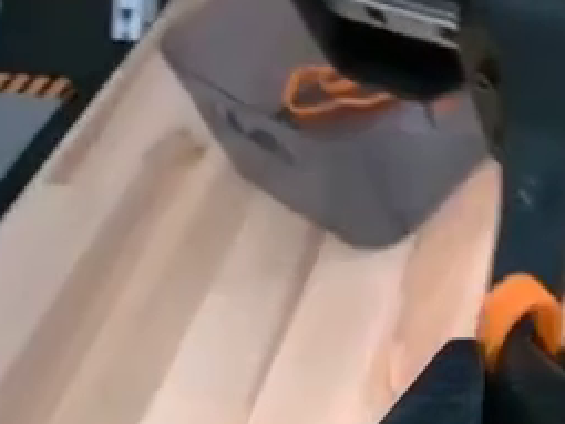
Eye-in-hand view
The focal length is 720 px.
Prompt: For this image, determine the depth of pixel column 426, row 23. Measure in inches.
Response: 6.3 inches

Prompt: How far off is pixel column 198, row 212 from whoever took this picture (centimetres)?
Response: 39.6 centimetres

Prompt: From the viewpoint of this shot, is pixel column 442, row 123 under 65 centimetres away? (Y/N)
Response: Y

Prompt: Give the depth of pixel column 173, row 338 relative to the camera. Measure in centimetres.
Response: 34.6 centimetres

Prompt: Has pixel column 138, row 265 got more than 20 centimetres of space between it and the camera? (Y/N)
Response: Y

